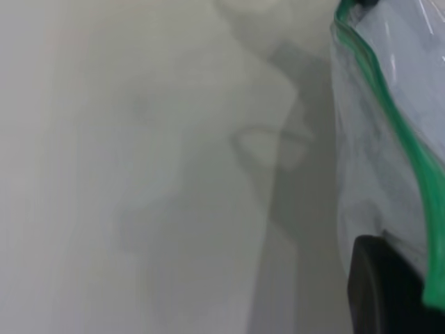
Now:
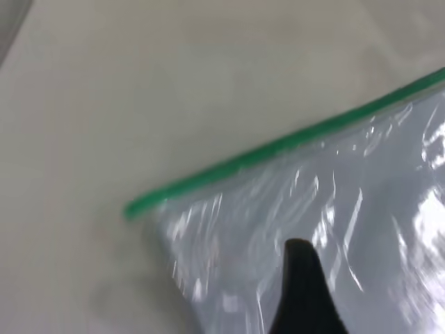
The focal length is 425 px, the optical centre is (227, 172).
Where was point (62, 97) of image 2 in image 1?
out of view
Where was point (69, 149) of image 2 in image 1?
out of view
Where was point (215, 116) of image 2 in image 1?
[132, 150]
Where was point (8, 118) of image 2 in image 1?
out of view
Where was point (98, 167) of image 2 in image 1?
[16, 251]
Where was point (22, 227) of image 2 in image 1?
out of view
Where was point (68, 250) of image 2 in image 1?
out of view
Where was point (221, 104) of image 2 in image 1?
[133, 135]
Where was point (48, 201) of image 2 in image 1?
out of view
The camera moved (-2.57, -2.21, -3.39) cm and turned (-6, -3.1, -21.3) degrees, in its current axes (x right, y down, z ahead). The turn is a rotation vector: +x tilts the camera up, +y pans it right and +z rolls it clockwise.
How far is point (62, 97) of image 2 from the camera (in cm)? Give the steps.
Same point in image 1: out of view, so can't triangulate
Estimated depth: about 30.6 cm
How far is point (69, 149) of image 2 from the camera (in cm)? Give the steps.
Same point in image 1: out of view, so can't triangulate
Estimated depth: about 29.7 cm
